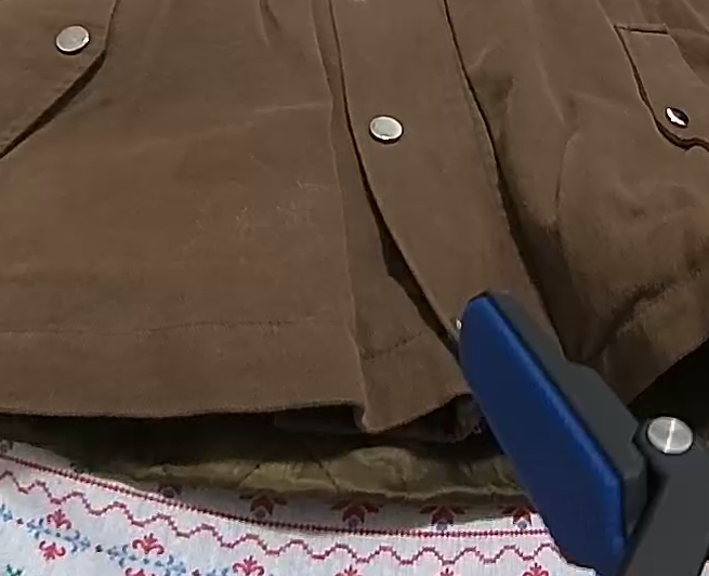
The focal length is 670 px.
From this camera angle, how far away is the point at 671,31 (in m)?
0.360

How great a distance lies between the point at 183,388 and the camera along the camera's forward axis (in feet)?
0.641

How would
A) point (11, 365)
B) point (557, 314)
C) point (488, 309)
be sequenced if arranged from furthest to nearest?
point (557, 314)
point (11, 365)
point (488, 309)

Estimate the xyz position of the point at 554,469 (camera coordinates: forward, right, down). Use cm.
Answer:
(9.0, 2.9, 2.7)

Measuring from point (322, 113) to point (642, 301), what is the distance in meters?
0.155

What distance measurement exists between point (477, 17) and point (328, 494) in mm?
250

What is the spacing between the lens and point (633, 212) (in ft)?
0.823

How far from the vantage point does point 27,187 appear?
0.733ft

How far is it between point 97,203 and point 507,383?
17.7cm

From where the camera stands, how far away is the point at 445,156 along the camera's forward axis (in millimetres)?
274

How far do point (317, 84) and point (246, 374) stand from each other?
0.478 ft

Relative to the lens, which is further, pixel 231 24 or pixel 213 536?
pixel 231 24

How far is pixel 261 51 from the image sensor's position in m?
0.290

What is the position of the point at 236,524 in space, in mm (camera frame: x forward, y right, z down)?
(198, -32, 75)

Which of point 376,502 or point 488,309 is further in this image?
point 376,502

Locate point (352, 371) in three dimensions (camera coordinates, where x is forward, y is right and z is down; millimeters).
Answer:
(206, 0, 26)

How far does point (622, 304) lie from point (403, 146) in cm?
11.2

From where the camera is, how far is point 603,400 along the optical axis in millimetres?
90

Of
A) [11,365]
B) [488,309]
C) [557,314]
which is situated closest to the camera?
[488,309]

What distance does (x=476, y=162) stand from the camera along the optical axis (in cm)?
27.7

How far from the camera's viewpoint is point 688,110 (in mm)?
306

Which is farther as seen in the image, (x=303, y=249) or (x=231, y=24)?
(x=231, y=24)

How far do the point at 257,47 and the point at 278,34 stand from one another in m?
0.017
